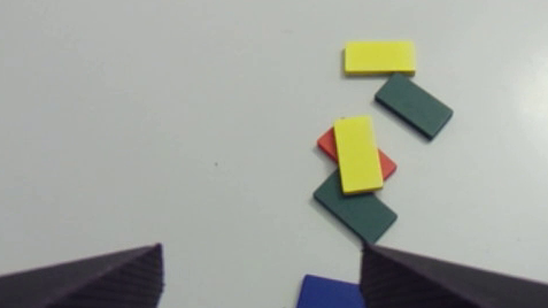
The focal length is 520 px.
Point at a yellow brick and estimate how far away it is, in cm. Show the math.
Position in the image: (369, 56)
Edge pixels: (344, 57), (415, 57)
Span in pixels = 415 − 344 = 71 px
Physical span ≈ 4.3 cm
Depth = focal length × physical span ÷ span in pixels = 520 × 4.3 ÷ 71 = 31.5 cm
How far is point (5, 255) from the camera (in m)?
0.296
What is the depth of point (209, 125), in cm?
31.0
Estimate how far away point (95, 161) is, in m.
0.314
